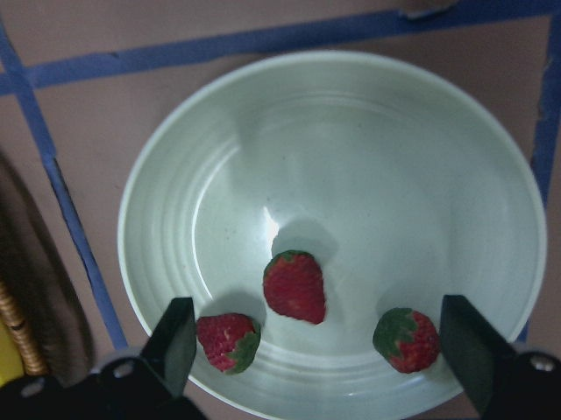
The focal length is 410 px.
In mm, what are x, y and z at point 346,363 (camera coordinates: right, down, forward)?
(34, 88, 233)

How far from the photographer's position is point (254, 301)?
0.223 meters

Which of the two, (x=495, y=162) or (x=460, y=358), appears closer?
(x=460, y=358)

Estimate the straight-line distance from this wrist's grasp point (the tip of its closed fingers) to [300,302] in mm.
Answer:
43

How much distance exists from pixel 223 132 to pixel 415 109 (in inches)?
3.21

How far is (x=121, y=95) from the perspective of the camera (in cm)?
19.0

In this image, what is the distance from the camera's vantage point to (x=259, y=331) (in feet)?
0.743

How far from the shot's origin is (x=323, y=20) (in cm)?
17.0

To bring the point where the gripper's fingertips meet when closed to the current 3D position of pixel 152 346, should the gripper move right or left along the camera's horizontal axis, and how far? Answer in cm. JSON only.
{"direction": "left", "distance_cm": 4.8}

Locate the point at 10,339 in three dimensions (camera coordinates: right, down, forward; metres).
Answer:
(-0.148, 0.070, 0.218)

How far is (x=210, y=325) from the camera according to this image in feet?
0.705

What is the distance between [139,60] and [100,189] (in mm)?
70

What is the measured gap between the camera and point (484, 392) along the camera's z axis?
11.1 centimetres

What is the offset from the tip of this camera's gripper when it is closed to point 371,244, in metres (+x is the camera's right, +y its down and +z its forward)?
(0.030, -0.021, 0.044)

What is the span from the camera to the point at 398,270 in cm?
20.7

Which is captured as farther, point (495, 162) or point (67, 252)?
point (67, 252)

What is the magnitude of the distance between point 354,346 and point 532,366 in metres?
0.138

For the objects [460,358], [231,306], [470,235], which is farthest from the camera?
[231,306]

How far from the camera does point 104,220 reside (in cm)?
21.8

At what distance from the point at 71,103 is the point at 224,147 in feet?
0.256

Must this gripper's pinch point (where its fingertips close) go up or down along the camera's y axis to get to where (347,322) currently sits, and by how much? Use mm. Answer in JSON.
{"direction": "down", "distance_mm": 24}

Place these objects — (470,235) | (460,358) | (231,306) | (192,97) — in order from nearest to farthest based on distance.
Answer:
(460,358) → (192,97) → (470,235) → (231,306)

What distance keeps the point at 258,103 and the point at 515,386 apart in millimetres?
132

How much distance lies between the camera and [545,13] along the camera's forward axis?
162 mm

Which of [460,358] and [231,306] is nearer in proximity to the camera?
[460,358]

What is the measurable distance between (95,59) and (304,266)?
13.5 cm

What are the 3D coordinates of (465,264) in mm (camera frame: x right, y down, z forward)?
(87, 27, 200)
